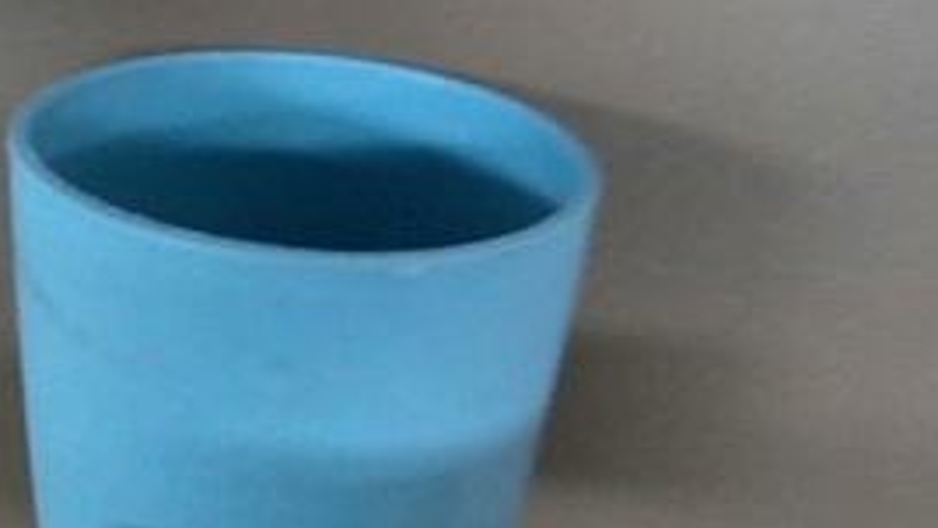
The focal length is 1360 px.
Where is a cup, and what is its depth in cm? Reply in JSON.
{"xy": [299, 264], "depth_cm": 15.9}
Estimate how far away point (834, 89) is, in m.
0.209
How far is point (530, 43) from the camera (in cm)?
21.2
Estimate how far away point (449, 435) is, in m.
0.174
